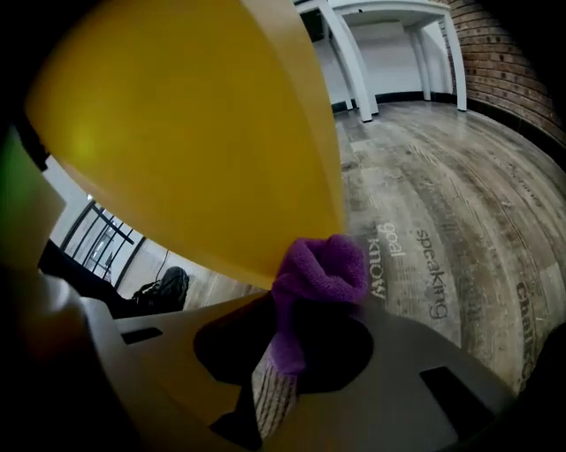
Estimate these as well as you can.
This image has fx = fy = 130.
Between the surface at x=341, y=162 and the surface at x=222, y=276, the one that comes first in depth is the surface at x=222, y=276.
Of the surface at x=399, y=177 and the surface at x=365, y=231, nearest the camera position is the surface at x=365, y=231.
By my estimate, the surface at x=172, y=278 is 27.9 centimeters from the camera.
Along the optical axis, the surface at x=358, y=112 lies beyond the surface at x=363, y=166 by 49.6 centimeters.
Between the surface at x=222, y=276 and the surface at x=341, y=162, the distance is 43.4 centimeters.
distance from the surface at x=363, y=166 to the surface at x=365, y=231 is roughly 21.2 centimeters
